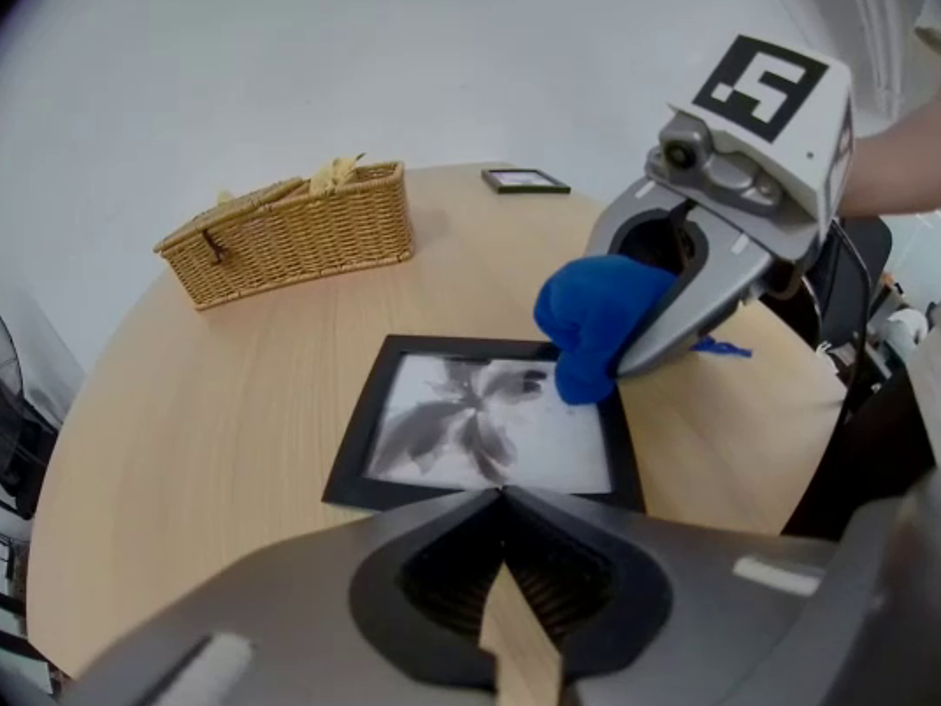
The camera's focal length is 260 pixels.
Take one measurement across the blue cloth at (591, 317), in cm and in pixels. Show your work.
Real span ≈ 7.6 cm
Opposite edges: (554, 380), (627, 257)
Span in the image = sqrt((627 - 554)^2 + (380 - 257)^2) = 143 px
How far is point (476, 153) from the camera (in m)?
0.71
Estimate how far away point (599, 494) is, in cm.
11.7
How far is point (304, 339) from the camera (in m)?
0.20
